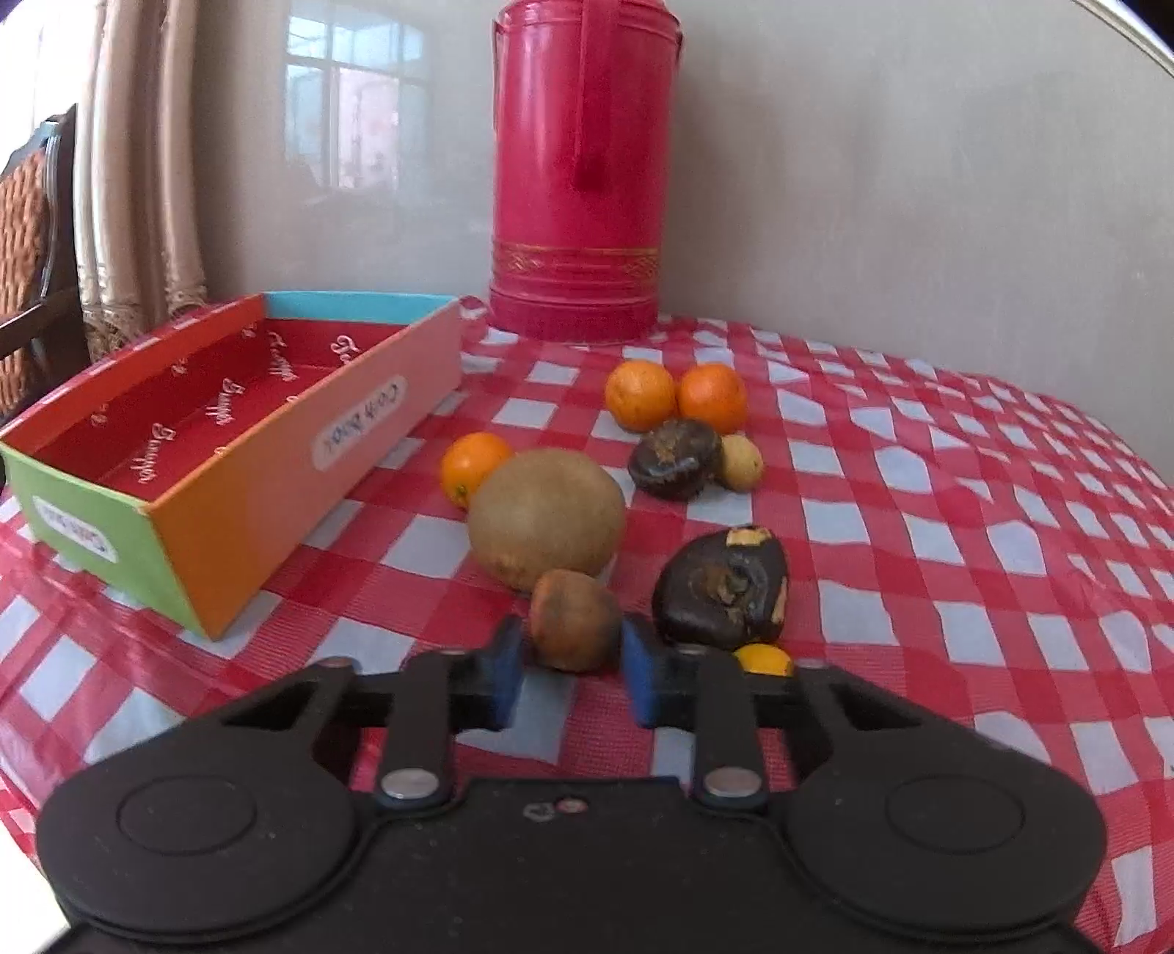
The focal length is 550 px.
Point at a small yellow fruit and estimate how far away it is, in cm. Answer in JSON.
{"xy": [743, 465], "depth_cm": 22.2}
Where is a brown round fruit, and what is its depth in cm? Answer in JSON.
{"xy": [577, 617], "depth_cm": 13.7}
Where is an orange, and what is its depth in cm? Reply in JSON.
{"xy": [637, 392], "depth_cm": 25.8}
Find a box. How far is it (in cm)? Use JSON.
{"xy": [173, 521], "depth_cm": 12.1}
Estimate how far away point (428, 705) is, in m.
0.075
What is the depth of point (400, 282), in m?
0.530
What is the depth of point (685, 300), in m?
0.483
